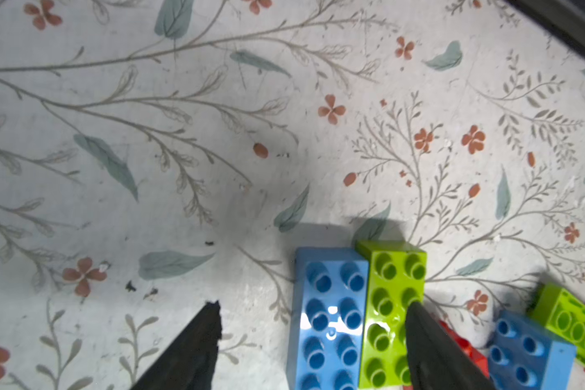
Q: If a hook dragged the blue brick seen at (530, 357) horizontally until it lined up with the picture's centre, would it move right or left?
(1) left (2) right
A: (1) left
Q: Approaching the green brick seen at (397, 261) to sweep it over to the blue brick seen at (530, 357): come at it from the left or right, in camera terms?
(1) left (2) right
A: (1) left
Q: Which side of the green brick seen at (397, 261) do I put my fingers on to slide it farther from the gripper, left or right, in the camera view?
(1) left (2) right
A: (1) left
